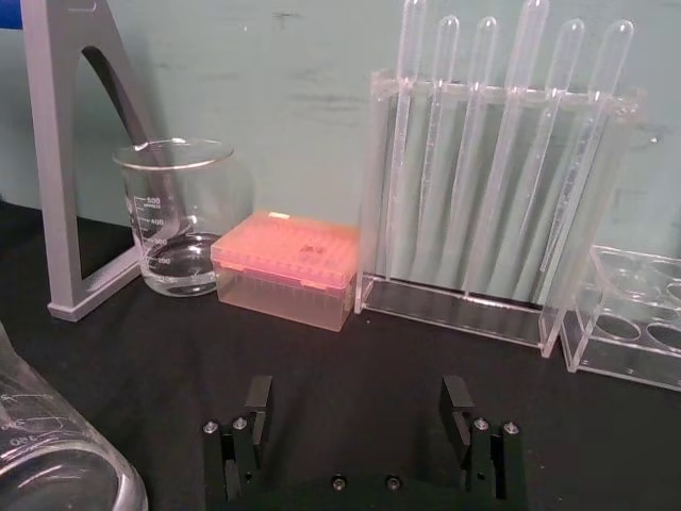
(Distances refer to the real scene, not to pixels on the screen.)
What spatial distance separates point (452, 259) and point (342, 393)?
0.168 meters

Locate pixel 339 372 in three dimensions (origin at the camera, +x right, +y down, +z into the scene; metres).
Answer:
(0.001, 0.081, 0.291)

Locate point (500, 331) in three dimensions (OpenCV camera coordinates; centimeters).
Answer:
(13.1, 6.1, 33.6)

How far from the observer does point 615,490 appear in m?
0.221

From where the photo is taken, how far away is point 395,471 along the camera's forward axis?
22.7 centimetres

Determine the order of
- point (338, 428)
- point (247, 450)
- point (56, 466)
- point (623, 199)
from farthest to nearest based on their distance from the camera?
point (623, 199), point (338, 428), point (56, 466), point (247, 450)

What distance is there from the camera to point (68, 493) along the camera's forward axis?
0.195m

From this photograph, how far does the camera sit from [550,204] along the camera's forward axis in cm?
32.9

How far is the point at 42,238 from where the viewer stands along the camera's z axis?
44.6 centimetres

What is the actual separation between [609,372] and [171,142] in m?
0.398

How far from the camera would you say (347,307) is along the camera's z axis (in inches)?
13.02

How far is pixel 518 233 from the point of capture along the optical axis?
13.71 inches

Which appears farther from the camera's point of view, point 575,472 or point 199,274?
point 199,274

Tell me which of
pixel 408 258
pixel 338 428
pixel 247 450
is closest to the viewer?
pixel 247 450

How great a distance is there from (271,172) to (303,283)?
13.1 centimetres

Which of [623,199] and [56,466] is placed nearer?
[56,466]

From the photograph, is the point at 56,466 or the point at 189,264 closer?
the point at 56,466

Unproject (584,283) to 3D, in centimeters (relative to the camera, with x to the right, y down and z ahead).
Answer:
(18.1, 2.1, 30.6)

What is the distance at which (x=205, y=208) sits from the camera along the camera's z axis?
33.5 cm

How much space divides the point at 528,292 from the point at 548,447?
0.157 meters

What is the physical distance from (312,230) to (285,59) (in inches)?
5.65

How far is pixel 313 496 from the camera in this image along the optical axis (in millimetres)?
106

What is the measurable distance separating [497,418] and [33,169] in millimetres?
554
